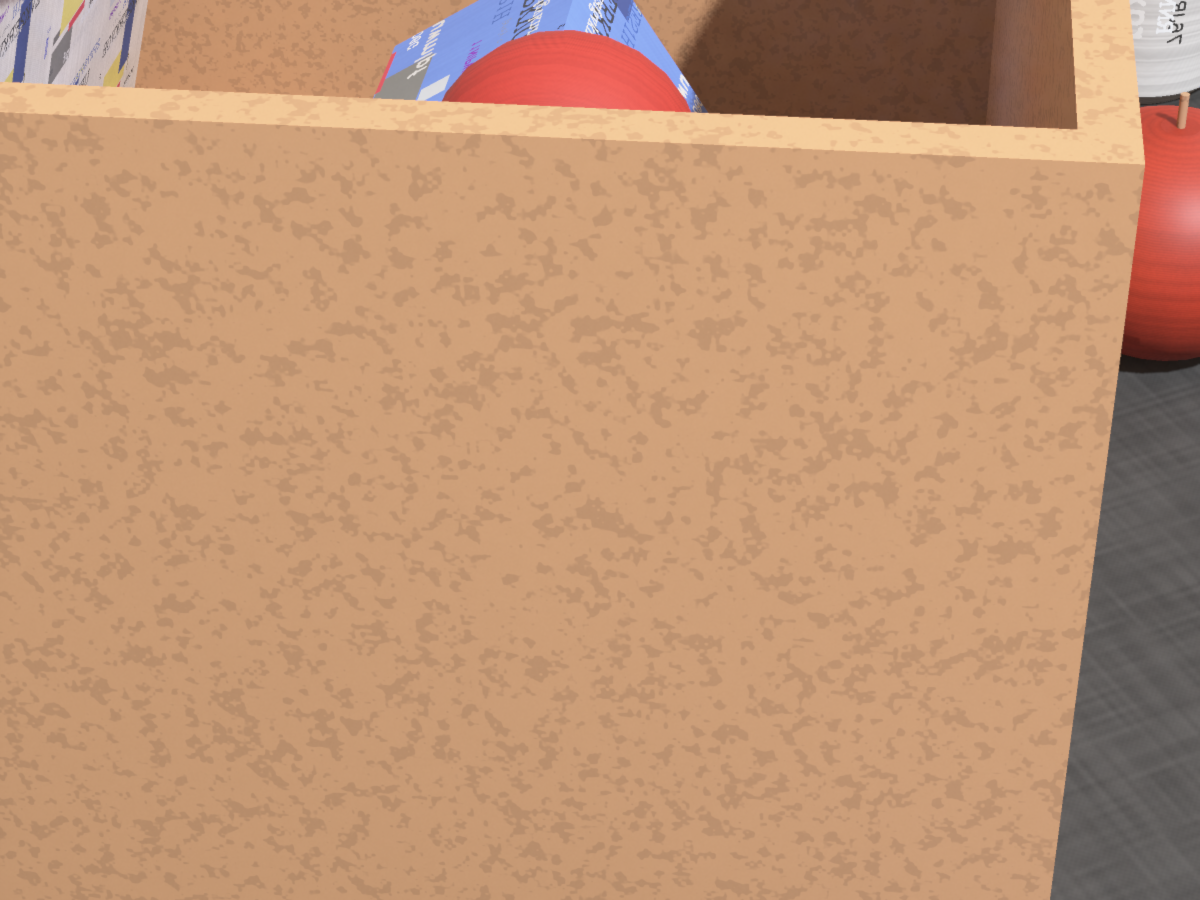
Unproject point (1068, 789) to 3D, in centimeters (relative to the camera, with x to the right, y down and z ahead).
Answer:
(11.0, 8.0, 56.9)

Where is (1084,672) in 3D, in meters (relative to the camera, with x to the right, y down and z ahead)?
(0.120, 0.055, 0.601)

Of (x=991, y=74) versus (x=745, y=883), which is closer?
(x=745, y=883)

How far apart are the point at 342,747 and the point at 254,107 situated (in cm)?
13.5

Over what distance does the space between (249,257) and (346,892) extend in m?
0.151

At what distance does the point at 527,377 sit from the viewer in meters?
0.405

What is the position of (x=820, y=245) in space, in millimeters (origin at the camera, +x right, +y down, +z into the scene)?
(35, -32, 382)

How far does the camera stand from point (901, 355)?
393 millimetres

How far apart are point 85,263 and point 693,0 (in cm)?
42.0

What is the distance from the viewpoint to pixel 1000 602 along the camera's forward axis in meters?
0.421

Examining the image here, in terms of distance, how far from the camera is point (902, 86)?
2.621 ft

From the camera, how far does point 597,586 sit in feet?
1.413

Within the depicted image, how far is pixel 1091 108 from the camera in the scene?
0.380 m

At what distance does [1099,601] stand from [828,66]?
0.247 meters

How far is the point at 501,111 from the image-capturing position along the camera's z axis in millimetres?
384

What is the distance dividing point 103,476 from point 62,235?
0.050 metres

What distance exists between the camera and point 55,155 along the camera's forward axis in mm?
391

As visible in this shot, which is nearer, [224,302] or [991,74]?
[224,302]

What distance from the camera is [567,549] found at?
42.6 centimetres

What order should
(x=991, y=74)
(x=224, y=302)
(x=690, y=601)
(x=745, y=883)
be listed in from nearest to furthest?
1. (x=224, y=302)
2. (x=690, y=601)
3. (x=745, y=883)
4. (x=991, y=74)

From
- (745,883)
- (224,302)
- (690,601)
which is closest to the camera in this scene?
(224,302)

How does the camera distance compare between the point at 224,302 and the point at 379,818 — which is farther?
the point at 379,818

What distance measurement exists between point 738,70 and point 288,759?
398mm
